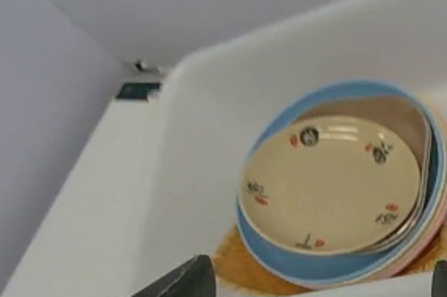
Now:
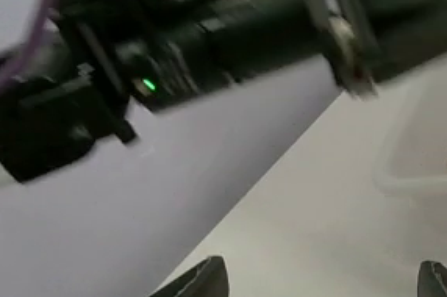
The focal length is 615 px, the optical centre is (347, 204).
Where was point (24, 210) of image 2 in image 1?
out of view
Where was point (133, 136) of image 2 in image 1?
moved
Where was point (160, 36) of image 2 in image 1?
moved
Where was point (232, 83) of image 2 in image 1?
moved
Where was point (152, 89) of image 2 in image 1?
moved
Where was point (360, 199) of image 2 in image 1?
out of view
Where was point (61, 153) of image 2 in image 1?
moved
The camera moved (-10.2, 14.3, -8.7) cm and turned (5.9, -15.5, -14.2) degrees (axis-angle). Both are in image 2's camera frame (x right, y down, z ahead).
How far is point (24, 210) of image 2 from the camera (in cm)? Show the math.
Same point in image 1: out of view, so can't triangulate
Estimated depth ≈ 80.6 cm
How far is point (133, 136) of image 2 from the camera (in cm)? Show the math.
Same point in image 1: it moved, so can't triangulate
Estimated depth ≈ 34.7 cm
